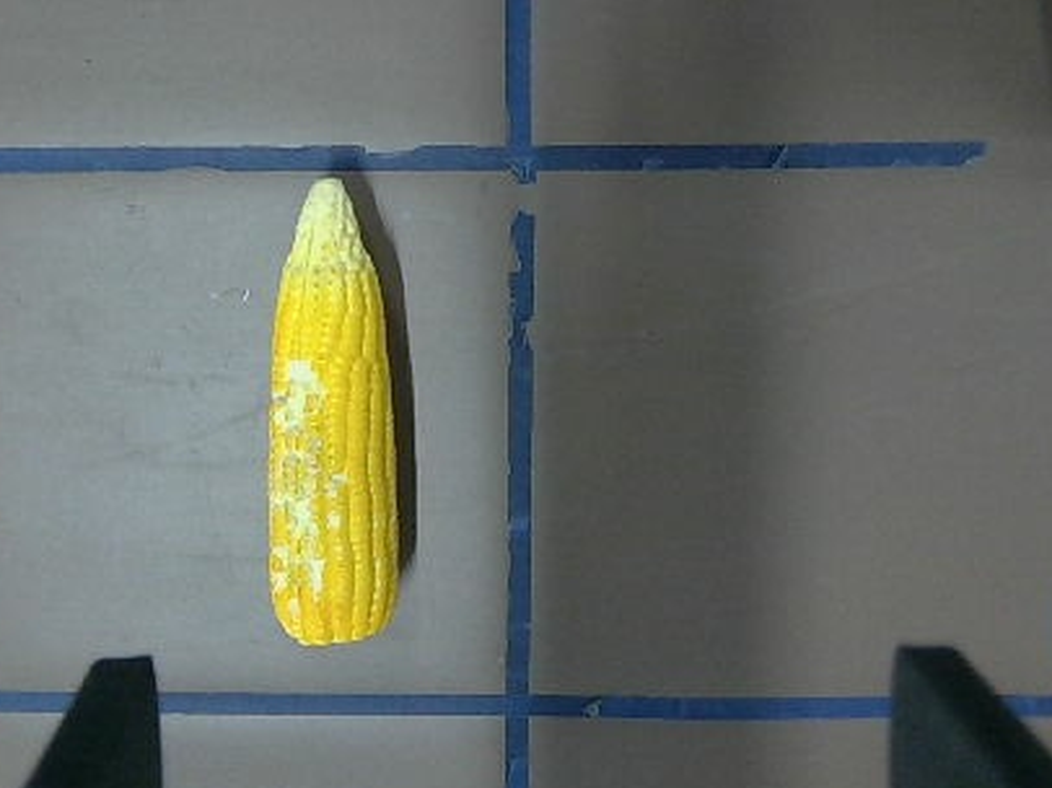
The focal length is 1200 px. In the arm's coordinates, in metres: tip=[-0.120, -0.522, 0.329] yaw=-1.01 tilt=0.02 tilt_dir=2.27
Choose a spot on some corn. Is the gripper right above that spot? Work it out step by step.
Corn: at (330, 374)
Where the gripper would land: (473, 297)
Gap right in the picture ≈ -0.055 m
Gap up in the picture ≈ -0.022 m
Picture right, in the arm's axes = (cos(yaw), sin(yaw)) = (cos(-1.01), sin(-1.01)) = (0.532, -0.847)
Picture up, in the arm's axes = (-sin(yaw), cos(yaw)) = (0.847, 0.532)
Move = gap right × picture right + gap up × picture up = -0.055 × (0.532, -0.847) + (-0.022) × (0.847, 0.532) = (-0.048, 0.035) m
Target = tip + move = (-0.120, -0.522) + (-0.048, 0.035) = (-0.168, -0.487) m
Distance to move = √((-0.048)² + 0.035²) = 0.059 m
Lined up (within 0.02 m)? 0.059 ≥ 0.02, so no
